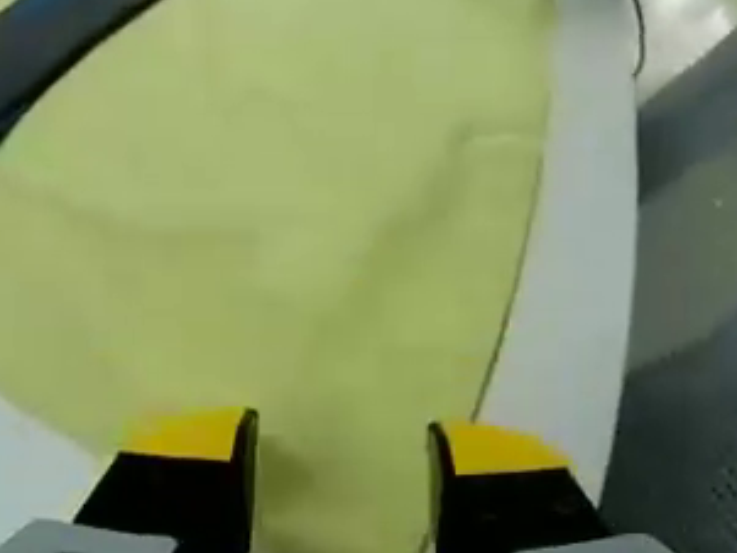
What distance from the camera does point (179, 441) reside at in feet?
0.302

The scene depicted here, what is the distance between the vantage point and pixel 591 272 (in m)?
0.181

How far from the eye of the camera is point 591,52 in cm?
25.6

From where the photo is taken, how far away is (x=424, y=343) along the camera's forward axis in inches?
6.32

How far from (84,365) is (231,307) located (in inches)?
2.06

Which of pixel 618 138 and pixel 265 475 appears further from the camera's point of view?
pixel 618 138

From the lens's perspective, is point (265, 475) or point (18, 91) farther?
point (18, 91)

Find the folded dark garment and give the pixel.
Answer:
[8,45]

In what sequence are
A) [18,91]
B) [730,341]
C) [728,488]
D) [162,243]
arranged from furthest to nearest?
[18,91] → [162,243] → [730,341] → [728,488]

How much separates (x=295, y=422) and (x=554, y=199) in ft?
0.426

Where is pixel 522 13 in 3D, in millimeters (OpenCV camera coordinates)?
(94, -152, 270)

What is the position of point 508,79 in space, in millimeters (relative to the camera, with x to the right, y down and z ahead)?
(69, -94, 234)

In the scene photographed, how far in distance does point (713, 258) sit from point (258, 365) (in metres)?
0.164

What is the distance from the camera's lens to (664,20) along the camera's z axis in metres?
1.990

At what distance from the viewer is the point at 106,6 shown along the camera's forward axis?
251 millimetres

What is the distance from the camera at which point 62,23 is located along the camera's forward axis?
9.45 inches

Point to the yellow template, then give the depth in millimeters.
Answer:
[265, 218], 181 millimeters

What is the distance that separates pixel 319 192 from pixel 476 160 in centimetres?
6.5

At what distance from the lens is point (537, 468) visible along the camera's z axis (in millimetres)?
88
